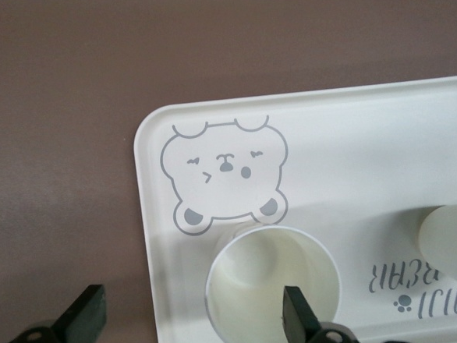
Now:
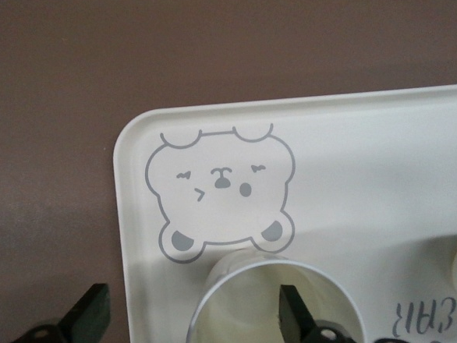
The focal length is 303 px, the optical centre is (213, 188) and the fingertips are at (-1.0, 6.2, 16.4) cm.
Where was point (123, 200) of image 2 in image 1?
[143, 183]
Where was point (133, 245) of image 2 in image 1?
[153, 221]
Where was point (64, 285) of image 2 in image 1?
[94, 256]
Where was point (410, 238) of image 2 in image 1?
[385, 211]
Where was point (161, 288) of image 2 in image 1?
[176, 256]
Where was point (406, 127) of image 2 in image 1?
[383, 117]
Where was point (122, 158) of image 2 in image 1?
[141, 147]
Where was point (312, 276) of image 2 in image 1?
[303, 243]
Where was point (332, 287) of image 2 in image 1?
[319, 252]
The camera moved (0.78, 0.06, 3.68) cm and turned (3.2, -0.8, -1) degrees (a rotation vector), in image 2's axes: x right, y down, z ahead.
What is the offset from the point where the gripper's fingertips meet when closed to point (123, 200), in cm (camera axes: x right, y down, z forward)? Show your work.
Same point in image 1: (143, 183)
Lens distortion: small
Without the rotation = (143, 183) rotated by (-3.2, 0.8, 1) degrees = (147, 199)
Disparity in x = 147 - 123 = 24 px
Pixels from centre = 147 - 213 = -66 px
Depth = (focal length × move right - pixels from centre × move ahead) / disparity = (303 × 0.78 - (-66) × 3.68) / 24 = (236.34 - (-242.88)) / 24 = 479.22 / 24 = 20.0 cm
Right of the camera = (x - centre x) × depth / focal length = (123 - 213) × 20.0 / 303 = -5.9 cm
Down from the camera = (y - centre y) × depth / focal length = (200 - 188) × 20.0 / 303 = 0.8 cm
Offset = (right, down, depth) - fingertips = (-5.9, 0.8, 20.0) - (-1.0, 6.2, 16.4) = (-4.9, -5.4, 3.6) cm
Between the fingers? no
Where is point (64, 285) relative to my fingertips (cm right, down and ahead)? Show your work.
Same point in image 1: (94, 256)
Lens distortion: small
Without the rotation = (94, 256) rotated by (-3.2, 0.8, 1) degrees = (96, 272)
Disparity in x = 96 - 64 = 32 px
Pixels from centre = 96 - 213 = -117 px
Depth = (focal length × move right - pixels from centre × move ahead) / disparity = (303 × 0.78 - (-117) × 3.68) / 32 = (236.34 - (-430.56)) / 32 = 666.9 / 32 = 20.8 cm
Right of the camera ≈ -10.3 cm
Down from the camera ≈ 6.8 cm
Offset = (right, down, depth) - fingertips = (-10.3, 6.8, 20.8) - (-1.0, 6.2, 16.4) = (-9.3, 0.6, 4.4) cm
Between the fingers? no
